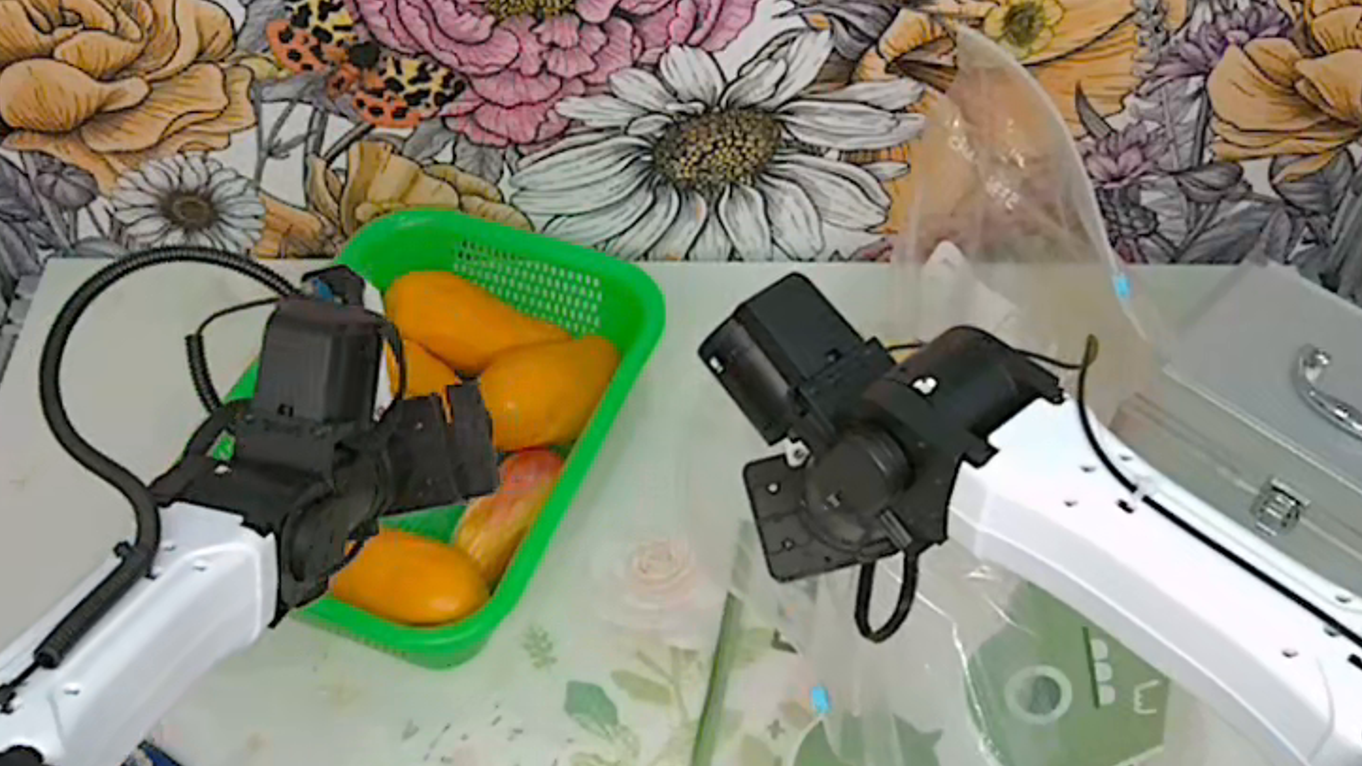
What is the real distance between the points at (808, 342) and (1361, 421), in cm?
48.9
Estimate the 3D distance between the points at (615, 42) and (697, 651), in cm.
46.4
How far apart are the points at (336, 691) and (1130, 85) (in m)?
0.762
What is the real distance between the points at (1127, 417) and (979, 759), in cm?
26.1
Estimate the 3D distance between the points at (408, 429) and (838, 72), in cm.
49.5
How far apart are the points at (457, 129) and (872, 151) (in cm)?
34.1
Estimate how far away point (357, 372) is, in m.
0.724
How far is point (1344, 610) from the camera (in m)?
0.509
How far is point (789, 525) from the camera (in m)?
0.769
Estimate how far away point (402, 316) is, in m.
1.149
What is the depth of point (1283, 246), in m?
1.270
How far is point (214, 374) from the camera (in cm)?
79.5
